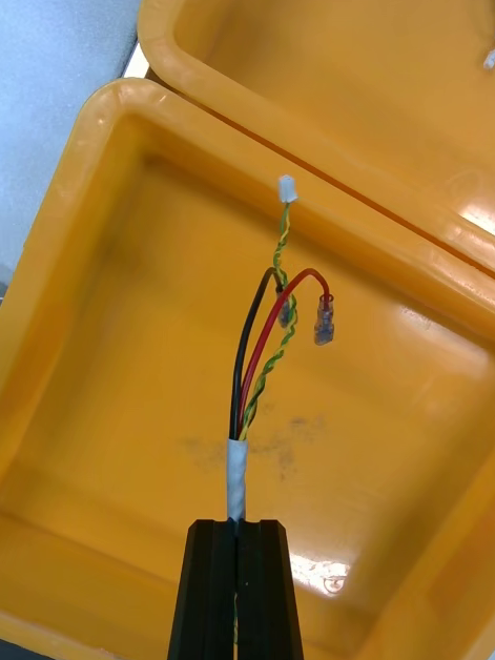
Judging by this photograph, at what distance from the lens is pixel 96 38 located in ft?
0.745

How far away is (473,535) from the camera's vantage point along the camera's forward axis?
0.925ft

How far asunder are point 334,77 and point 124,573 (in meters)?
0.352

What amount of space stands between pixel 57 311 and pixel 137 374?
2.60 inches

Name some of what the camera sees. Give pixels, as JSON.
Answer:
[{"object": "cable", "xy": [262, 347]}]

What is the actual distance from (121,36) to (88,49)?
0.020 meters

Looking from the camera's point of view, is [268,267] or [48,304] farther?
[268,267]

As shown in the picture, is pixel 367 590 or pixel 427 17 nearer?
pixel 427 17

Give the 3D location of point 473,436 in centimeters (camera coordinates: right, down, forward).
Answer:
(16.0, 7.5, 29.4)

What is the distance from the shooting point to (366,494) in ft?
0.977

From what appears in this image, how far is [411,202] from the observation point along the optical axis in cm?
19.5

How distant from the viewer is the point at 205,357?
10.65 inches

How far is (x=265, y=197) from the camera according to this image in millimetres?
214

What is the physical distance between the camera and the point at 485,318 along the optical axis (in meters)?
0.232

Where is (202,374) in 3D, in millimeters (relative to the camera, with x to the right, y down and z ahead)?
(-30, 29, 273)

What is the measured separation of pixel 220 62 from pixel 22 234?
154mm

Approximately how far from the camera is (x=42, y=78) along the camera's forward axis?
0.753 feet
